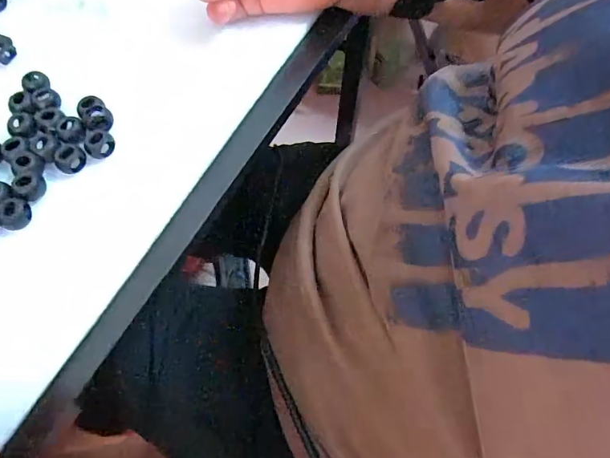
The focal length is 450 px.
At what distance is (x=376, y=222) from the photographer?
23.7 cm

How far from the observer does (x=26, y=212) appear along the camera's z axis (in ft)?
0.81

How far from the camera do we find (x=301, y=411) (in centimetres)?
29.8

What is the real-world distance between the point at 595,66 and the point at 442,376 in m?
0.14

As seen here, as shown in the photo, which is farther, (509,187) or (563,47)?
(563,47)

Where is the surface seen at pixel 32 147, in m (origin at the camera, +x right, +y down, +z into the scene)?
(-0.165, -0.049, 0.259)

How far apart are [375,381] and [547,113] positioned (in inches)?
5.75

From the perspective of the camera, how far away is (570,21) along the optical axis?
0.19m

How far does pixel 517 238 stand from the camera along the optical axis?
159 millimetres

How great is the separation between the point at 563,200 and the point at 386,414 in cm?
13.8

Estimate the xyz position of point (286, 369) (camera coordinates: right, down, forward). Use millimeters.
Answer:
(-14, 91, 308)

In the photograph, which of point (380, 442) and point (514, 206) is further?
point (380, 442)

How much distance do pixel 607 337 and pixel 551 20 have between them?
0.473 feet

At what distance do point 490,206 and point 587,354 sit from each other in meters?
0.06

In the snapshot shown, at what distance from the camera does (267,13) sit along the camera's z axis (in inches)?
12.79

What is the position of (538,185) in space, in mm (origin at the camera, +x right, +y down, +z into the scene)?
(77, -15, 158)

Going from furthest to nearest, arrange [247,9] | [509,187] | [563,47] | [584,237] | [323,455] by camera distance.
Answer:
[247,9] → [323,455] → [563,47] → [509,187] → [584,237]

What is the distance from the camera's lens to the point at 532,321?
151mm

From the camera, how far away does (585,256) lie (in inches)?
5.54

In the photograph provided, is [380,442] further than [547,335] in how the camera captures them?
Yes

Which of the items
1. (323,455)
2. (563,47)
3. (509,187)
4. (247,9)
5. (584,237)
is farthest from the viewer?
(247,9)

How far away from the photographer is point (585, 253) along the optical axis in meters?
0.14

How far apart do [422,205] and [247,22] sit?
0.20 m
